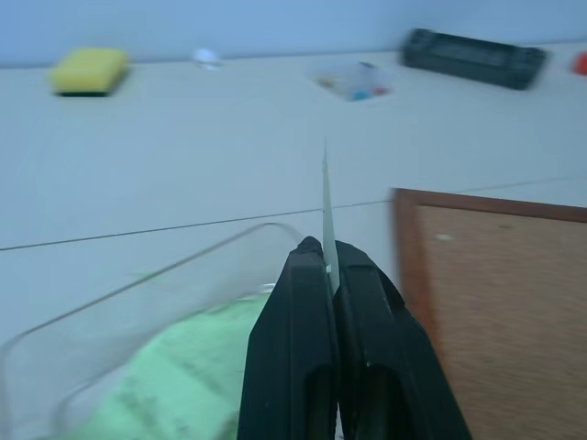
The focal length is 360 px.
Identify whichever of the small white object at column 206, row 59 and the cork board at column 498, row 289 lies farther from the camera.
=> The small white object.
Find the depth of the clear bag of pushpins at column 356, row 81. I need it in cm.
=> 51.2 cm.
